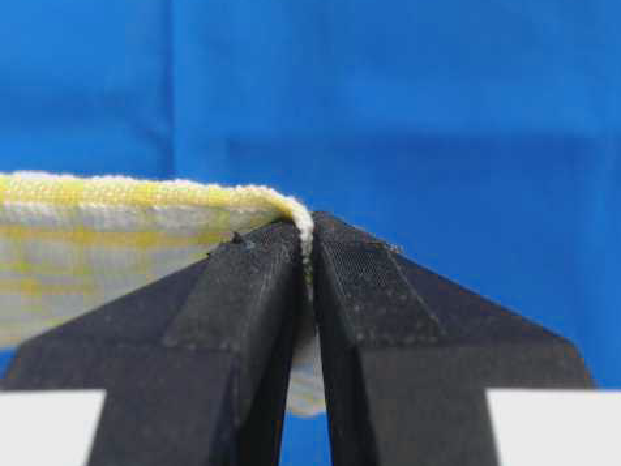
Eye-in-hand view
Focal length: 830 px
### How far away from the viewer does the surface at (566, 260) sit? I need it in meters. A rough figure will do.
0.35 m

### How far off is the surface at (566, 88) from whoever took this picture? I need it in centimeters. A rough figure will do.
38 cm

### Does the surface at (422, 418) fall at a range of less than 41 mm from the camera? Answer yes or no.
no

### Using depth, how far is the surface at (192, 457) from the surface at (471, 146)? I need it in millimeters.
305 mm

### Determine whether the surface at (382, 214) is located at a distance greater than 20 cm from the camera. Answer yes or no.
yes

